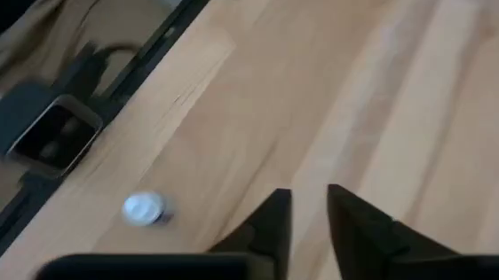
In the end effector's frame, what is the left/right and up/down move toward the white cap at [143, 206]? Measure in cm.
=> left: 8.6 centimeters; down: 3.0 centimeters
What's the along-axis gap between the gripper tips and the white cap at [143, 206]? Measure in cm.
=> 3.8 centimeters
